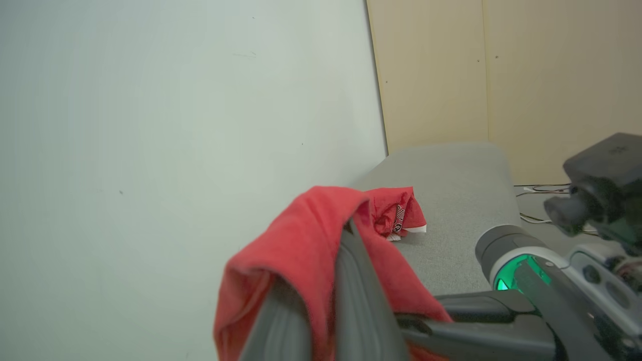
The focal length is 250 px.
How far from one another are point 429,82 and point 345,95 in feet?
1.453

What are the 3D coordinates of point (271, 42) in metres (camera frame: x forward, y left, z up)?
(0.760, 0.159, 0.472)

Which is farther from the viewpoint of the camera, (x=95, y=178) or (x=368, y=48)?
(x=368, y=48)

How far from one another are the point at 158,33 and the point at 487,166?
3.199 feet

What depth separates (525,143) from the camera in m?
1.182

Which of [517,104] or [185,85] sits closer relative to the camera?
[185,85]

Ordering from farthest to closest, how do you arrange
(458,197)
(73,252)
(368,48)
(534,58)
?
(368,48) → (534,58) → (458,197) → (73,252)

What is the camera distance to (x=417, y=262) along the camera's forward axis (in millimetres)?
466

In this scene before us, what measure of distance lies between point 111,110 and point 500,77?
4.766 ft

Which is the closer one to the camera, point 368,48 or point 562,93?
point 562,93

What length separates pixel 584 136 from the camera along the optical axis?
107.2 centimetres

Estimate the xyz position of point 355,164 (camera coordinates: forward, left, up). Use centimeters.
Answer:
(124.7, -17.2, 13.8)

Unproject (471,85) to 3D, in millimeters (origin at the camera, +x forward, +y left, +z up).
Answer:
(1169, -730, 518)

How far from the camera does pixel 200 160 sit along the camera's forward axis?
56.2cm

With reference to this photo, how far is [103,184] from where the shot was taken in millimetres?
406

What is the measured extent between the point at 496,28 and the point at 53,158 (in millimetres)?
1530

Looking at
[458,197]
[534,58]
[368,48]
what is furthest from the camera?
[368,48]

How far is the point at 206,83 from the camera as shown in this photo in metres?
0.577

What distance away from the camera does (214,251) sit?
58.4 centimetres

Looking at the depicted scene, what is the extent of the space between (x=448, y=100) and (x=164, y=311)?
1.414 metres

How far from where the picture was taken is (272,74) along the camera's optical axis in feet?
2.495

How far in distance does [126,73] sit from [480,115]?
1.403 m

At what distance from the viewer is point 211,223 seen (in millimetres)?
582
